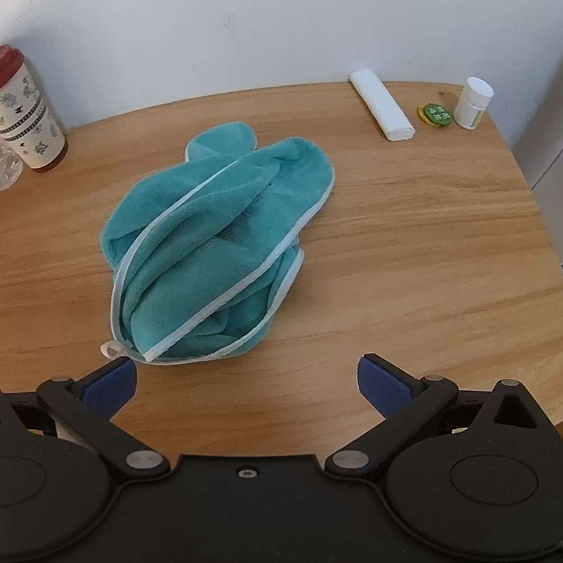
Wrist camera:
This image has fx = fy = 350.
Question: On a mirror-reversed display of this view, which side of the red-lidded printed tumbler would the white roll show up on, left or right?
Answer: left

Question: Would it be a mistake to say the teal towel @ column 215, row 244 is bigger than the small white bottle @ column 473, row 102?
Answer: no

Question: Is a rightward move in the image the correct choice for getting from the small white bottle @ column 473, row 102 to the red-lidded printed tumbler?
Answer: no

Question: When the small white bottle @ column 473, row 102 and the white roll are slid together sideways, which edge of the white roll makes contact, left or right?
Answer: right

Question: Scanning the photo from its left edge to its right, does the centre come after or before the green disc?
Answer: before

